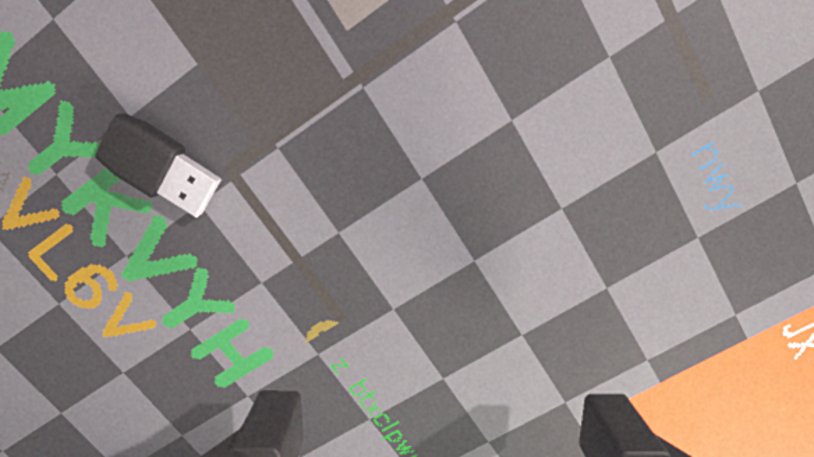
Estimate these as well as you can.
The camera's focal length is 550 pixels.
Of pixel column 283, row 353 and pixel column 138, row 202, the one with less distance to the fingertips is pixel column 283, row 353.
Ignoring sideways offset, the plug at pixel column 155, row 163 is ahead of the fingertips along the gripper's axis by 18 mm.
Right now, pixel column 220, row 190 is 88 mm from the gripper tips.
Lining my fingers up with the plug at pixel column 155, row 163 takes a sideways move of 75 mm to the left.
